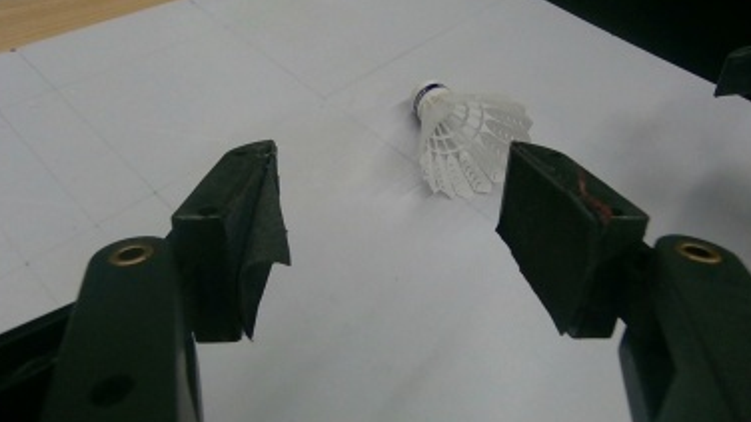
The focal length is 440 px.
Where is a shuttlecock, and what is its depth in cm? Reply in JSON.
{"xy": [466, 137], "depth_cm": 25.9}
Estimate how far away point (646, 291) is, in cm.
7.4
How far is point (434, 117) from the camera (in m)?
0.248
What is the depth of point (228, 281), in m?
0.079
